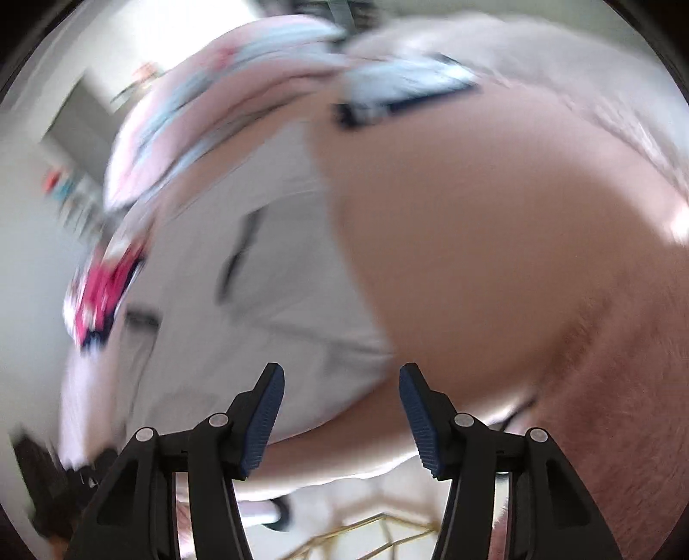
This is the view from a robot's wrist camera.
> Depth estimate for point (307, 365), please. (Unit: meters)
It's 0.174 m away.
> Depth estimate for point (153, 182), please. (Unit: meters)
It's 0.696 m away.
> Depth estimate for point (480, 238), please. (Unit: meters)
It's 0.165 m away.
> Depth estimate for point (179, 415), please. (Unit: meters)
It's 0.205 m away.
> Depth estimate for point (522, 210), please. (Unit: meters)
It's 0.159 m away.
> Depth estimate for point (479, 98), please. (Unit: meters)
It's 0.252 m away.
